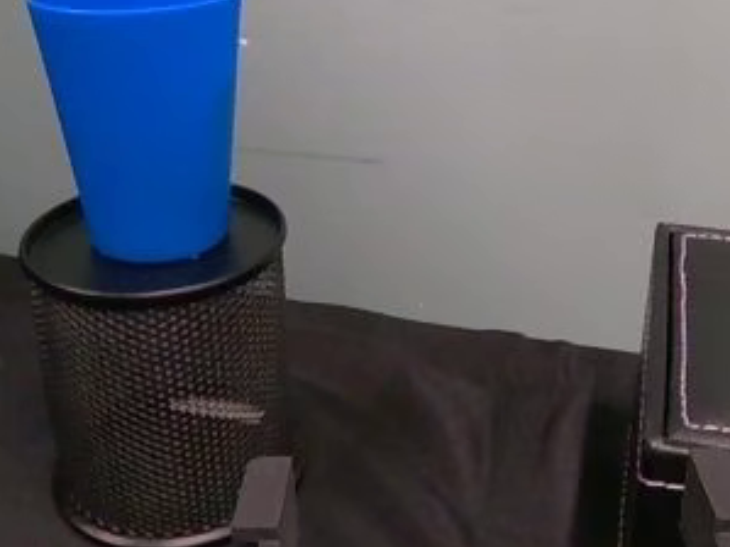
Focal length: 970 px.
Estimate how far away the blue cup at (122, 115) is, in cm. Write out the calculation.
True size ≈ 5.0 cm
Endpoints: (59, 115), (233, 115)
Apparent size = 233 - 59 = 174 px
Depth = focal length · true size / apparent size = 970 · 5.0 / 174 = 27.9 cm
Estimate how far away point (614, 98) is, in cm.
68.5
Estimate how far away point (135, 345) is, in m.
0.278
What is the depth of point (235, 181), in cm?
78.3
